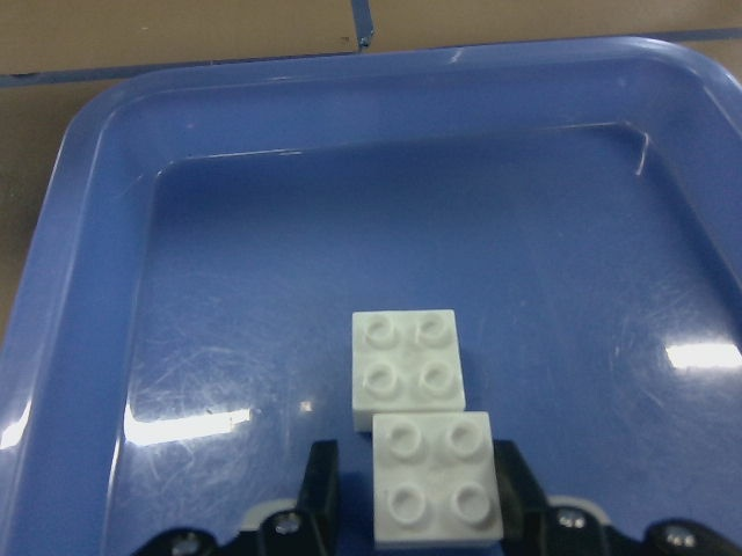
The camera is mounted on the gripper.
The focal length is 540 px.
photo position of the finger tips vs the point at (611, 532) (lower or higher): higher
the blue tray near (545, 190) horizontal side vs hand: right
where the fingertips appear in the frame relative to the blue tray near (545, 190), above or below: below
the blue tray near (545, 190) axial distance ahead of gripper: 7.4 cm
